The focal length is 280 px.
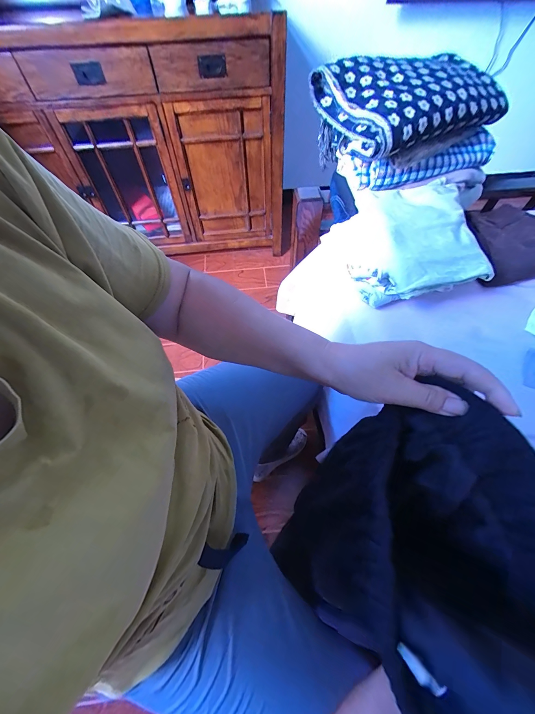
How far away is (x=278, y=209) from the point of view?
4.468 ft

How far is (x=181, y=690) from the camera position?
13.21 inches

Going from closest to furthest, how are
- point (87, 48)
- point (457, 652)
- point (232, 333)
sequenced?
1. point (457, 652)
2. point (232, 333)
3. point (87, 48)

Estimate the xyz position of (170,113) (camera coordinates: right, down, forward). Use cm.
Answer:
(-35.2, -88.2, 103.1)

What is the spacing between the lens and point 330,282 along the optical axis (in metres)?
0.701

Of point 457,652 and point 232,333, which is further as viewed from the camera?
point 232,333

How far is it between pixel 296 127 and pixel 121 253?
112.5 centimetres

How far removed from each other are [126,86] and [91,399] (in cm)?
127.6

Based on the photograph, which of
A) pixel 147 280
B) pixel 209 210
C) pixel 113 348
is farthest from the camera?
pixel 209 210

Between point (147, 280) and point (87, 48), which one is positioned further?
point (87, 48)

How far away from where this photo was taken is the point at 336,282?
0.669 metres

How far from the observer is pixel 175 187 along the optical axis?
123.7 centimetres

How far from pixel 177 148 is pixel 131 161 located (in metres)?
0.195

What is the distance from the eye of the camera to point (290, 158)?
1177 millimetres

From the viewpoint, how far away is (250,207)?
1.344 m

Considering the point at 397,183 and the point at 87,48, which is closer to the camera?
the point at 397,183

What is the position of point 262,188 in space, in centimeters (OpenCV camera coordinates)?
(-2.0, -75.9, 127.7)

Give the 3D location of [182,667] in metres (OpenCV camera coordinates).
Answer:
(-0.101, 0.368, 0.337)

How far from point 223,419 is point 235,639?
0.283m

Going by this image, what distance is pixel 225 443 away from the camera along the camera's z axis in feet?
1.420

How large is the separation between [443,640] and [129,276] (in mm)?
325

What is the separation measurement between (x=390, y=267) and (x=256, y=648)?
58.3cm

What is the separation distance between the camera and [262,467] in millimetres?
864
